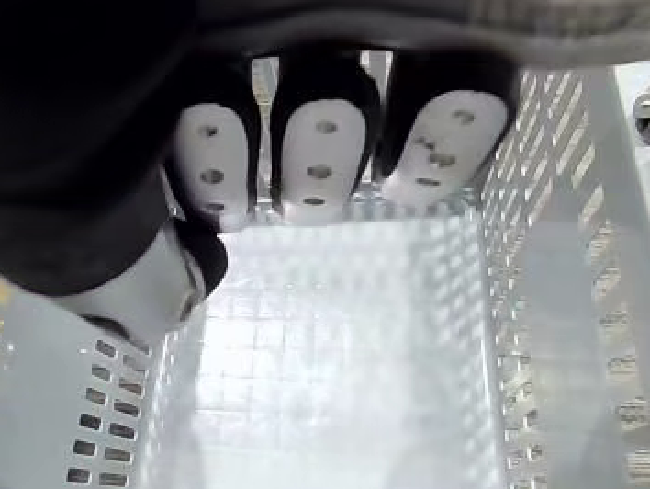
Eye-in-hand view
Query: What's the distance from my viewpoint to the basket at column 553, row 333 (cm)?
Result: around 24 cm
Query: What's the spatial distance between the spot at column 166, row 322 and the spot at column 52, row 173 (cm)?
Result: around 5 cm
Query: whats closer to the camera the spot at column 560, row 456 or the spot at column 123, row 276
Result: the spot at column 123, row 276
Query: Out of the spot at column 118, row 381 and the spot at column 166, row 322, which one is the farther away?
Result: the spot at column 118, row 381
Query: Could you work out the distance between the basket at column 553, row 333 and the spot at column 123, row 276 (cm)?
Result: around 20 cm
